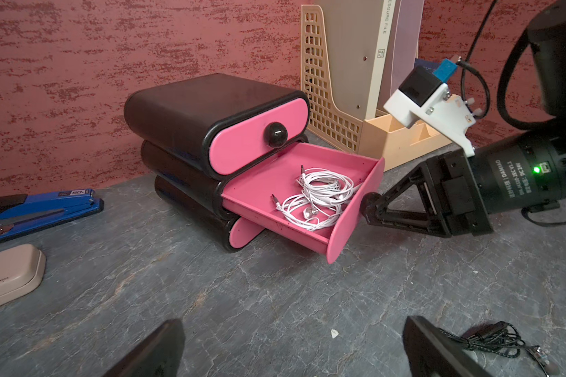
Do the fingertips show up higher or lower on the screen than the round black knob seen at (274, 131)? Lower.
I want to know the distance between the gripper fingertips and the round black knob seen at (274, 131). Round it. 24 cm.
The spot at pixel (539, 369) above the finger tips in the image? No.
